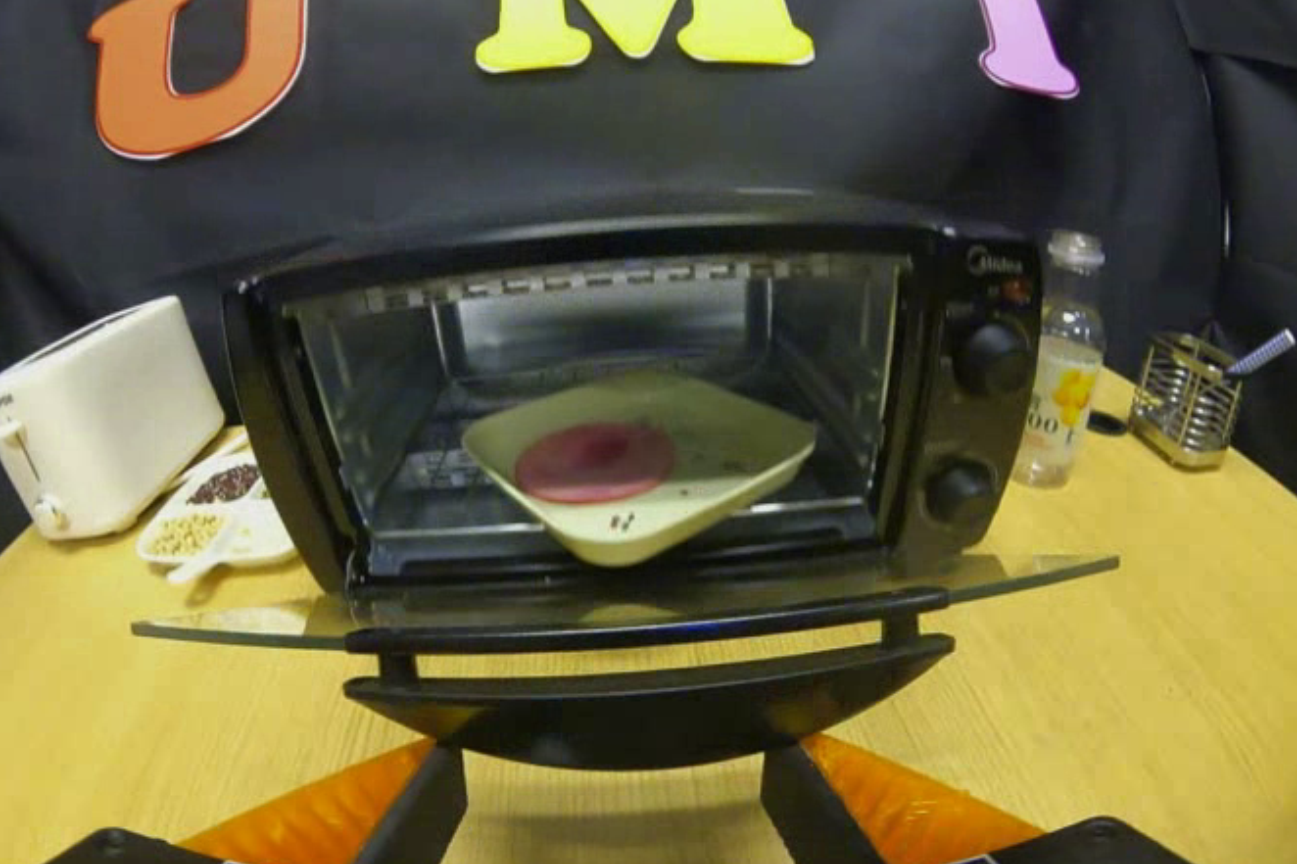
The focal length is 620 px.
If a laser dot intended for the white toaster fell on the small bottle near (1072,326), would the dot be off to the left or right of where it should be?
right
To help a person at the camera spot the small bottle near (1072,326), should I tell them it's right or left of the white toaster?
right
